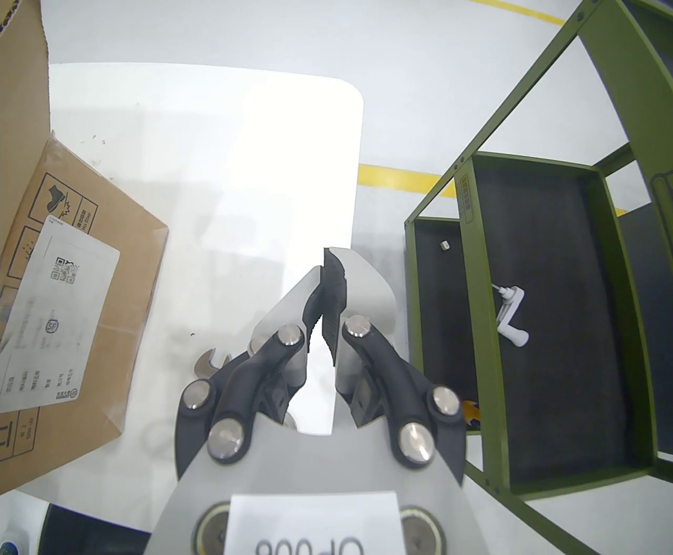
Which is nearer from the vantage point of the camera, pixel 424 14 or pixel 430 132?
pixel 430 132

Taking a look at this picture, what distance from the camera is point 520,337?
453mm

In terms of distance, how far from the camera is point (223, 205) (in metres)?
0.315

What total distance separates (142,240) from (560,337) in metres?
0.722

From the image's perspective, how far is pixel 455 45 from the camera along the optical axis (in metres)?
1.293

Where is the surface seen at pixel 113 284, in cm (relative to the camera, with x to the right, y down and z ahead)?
(-19.8, 1.6, 22.9)

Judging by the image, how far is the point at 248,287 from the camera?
0.954 ft

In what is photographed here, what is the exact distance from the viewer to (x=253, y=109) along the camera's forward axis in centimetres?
35.3

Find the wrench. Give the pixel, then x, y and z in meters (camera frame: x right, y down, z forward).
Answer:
(207, 363), at (-0.126, 0.103, 0.264)

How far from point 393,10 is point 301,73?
0.753 meters

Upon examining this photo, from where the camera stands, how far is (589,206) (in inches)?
21.95

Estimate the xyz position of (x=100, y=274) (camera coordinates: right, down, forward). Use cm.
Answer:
(-19.7, 0.7, 21.3)

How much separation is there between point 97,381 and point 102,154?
297 millimetres

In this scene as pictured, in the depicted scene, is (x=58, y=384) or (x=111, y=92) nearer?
(x=58, y=384)

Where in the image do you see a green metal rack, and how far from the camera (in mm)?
(551, 315), 486 mm

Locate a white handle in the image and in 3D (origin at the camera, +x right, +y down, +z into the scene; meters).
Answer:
(509,315), at (0.349, 0.093, 0.463)

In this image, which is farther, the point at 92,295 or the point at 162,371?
the point at 162,371

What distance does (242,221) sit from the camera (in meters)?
0.311

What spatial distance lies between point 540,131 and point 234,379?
5.599ft

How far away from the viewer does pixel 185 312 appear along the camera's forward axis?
28.1 cm
